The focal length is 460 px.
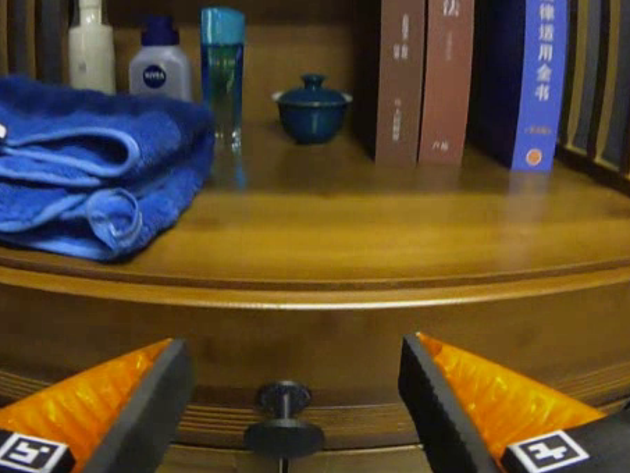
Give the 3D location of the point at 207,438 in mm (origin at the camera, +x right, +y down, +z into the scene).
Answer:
(-59, 138, 237)

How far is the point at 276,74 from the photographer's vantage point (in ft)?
1.648

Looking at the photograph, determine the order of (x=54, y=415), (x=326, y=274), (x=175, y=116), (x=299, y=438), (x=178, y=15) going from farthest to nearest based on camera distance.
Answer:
(x=178, y=15) → (x=175, y=116) → (x=326, y=274) → (x=299, y=438) → (x=54, y=415)

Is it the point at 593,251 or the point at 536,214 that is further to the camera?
the point at 536,214

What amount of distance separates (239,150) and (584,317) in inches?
12.86

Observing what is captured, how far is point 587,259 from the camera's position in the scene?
225 mm

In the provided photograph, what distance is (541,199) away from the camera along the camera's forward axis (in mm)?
309

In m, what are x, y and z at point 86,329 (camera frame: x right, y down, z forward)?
(-0.111, 0.057, 0.204)

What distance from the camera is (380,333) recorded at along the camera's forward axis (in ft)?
0.683

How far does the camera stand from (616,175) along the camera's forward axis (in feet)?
1.068

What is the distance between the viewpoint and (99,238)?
21.6 centimetres

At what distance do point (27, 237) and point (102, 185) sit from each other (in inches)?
2.16

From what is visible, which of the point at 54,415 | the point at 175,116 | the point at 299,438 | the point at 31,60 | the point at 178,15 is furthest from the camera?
the point at 178,15

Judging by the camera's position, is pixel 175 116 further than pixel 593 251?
Yes

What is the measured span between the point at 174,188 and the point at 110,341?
0.118 m

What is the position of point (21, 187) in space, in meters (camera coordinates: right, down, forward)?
(-0.158, -0.024, 0.209)

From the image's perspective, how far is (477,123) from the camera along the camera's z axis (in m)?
0.450

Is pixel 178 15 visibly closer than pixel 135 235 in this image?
No

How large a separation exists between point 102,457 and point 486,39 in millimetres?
477

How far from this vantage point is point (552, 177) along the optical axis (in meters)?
0.357

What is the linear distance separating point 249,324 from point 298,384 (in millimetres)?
47

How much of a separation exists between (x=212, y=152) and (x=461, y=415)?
0.302 meters

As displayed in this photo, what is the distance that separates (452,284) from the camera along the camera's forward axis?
8.62 inches
